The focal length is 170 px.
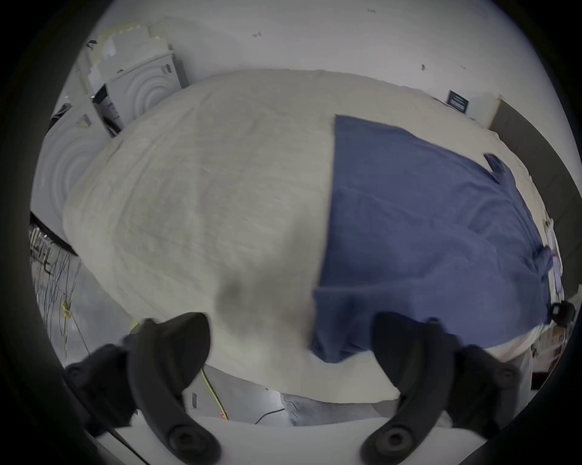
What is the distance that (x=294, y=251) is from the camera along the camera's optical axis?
0.486 ft

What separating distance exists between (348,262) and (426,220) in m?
0.118

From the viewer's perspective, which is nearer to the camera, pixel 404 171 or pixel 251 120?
pixel 404 171

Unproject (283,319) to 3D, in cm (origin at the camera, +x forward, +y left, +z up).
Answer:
(12.2, 0.6, -6.7)

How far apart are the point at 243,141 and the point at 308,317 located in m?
0.250

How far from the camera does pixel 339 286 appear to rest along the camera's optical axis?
131 mm

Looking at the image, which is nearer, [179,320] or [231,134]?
[179,320]

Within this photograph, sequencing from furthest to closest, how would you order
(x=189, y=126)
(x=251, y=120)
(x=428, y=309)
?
1. (x=189, y=126)
2. (x=251, y=120)
3. (x=428, y=309)

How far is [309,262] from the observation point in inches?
5.64

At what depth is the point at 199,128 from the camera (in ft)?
0.906

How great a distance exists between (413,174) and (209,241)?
27.1 centimetres

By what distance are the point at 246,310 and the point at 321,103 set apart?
402 mm

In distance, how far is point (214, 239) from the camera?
157 mm

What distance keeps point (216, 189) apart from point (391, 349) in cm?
21.7

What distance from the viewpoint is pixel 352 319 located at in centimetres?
11.4

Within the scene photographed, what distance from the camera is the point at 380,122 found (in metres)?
0.265

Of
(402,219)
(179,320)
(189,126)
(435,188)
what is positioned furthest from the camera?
(189,126)

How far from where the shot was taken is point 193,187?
0.193 m

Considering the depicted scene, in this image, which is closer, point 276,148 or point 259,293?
point 259,293

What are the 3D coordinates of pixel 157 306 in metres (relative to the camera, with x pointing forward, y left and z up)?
(0.127, 0.134, -0.074)

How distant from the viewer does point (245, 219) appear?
166mm

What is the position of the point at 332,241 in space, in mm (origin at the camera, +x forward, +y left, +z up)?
(151, -37, -7)

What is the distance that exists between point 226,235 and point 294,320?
0.325ft
